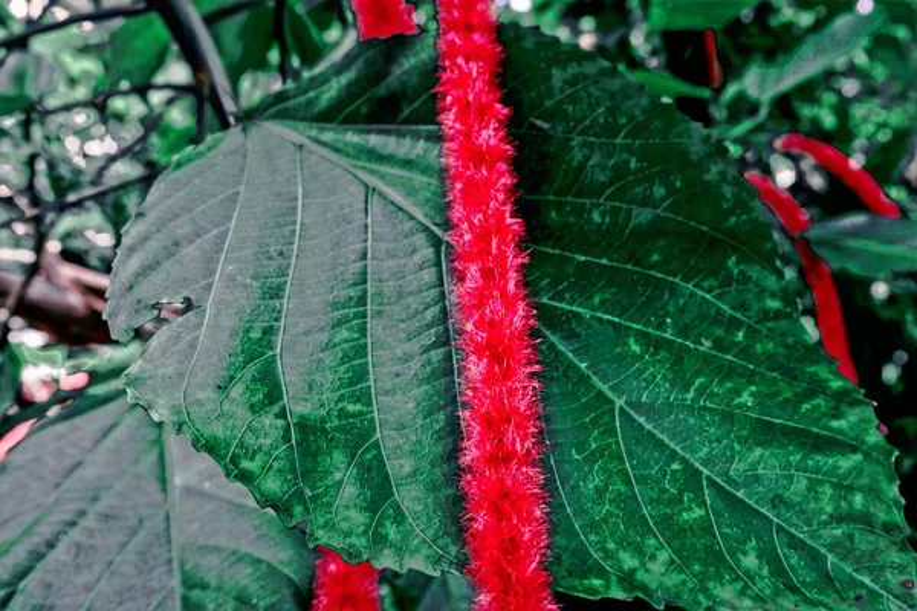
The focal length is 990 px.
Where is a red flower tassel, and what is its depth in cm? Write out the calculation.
Position in the image: (812, 274)
Edges: (760, 173), (858, 384)
Apparent size = √((858 − 760)² + (384 − 173)²) = 233 px
Actual size ≈ 9.1 cm
Distance from the camera = focal length × actual size ÷ apparent size = 990 × 9.1 ÷ 233 = 38.7 cm
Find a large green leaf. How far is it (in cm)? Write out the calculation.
Position in the image: (812, 55)
Edges: (746, 93), (887, 14)
Apparent size = √((887 − 746)² + (93 − 14)²) = 162 px
Actual size ≈ 7.4 cm
Distance from the camera = focal length × actual size ÷ apparent size = 990 × 7.4 ÷ 162 = 45.2 cm
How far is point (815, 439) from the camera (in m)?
0.269
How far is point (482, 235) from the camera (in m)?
0.263
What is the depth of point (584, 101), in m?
0.299
